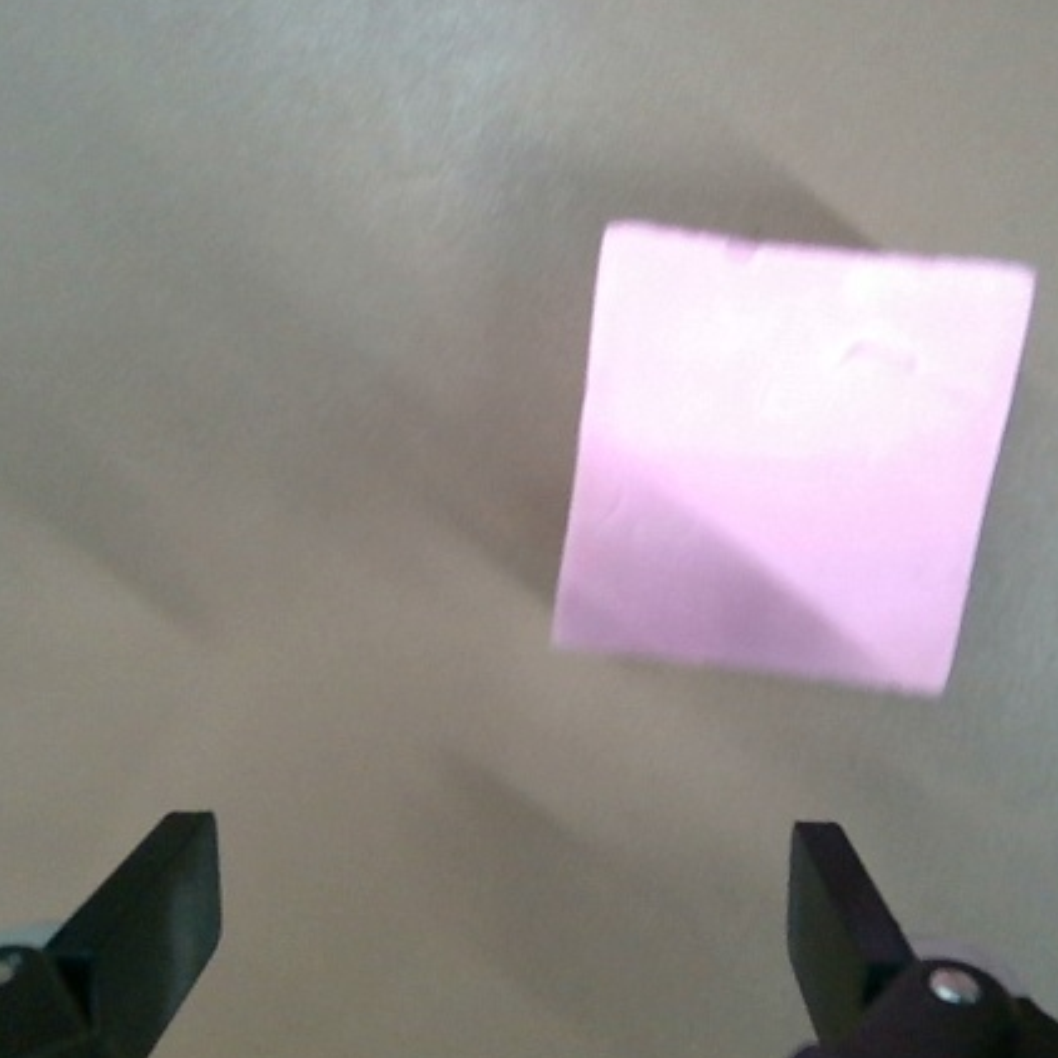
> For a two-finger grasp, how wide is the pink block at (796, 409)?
5.8 centimeters
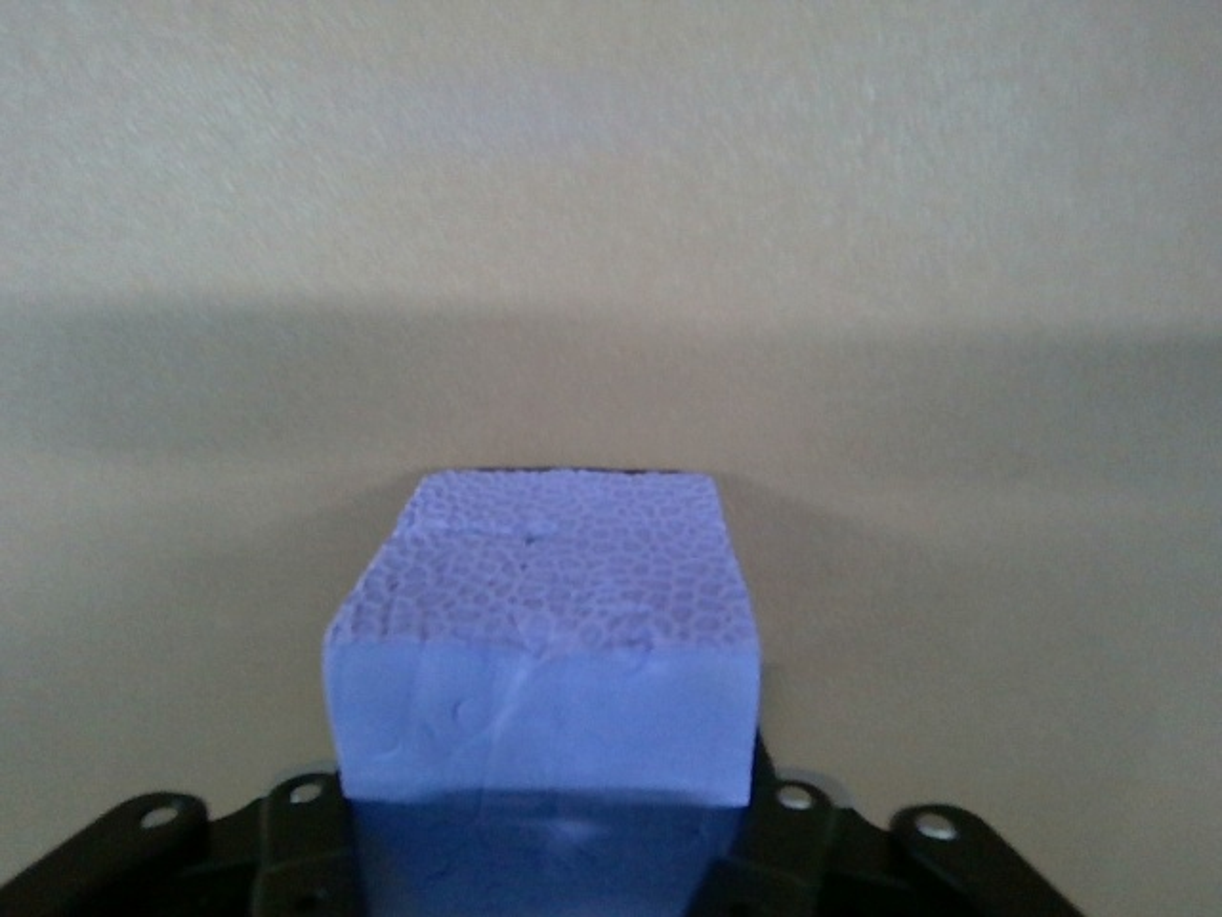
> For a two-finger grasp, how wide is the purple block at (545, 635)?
5.8 centimeters
